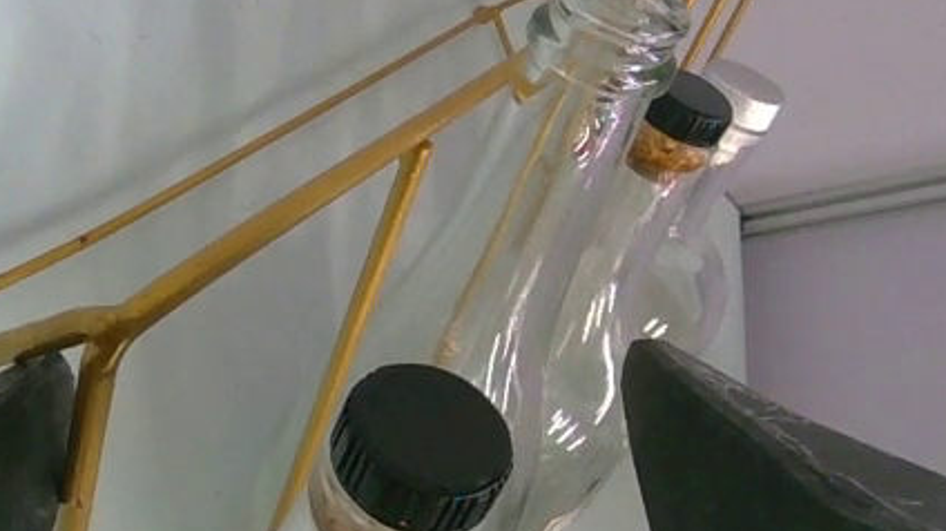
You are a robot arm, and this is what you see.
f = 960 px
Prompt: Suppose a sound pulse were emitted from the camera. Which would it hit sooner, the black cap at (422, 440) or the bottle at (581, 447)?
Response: the black cap

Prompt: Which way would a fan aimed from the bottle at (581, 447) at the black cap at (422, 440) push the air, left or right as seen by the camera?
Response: left

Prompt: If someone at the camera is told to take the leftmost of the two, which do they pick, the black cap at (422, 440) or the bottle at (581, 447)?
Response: the black cap

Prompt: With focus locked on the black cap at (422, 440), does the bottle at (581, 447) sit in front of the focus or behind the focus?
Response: behind the focus

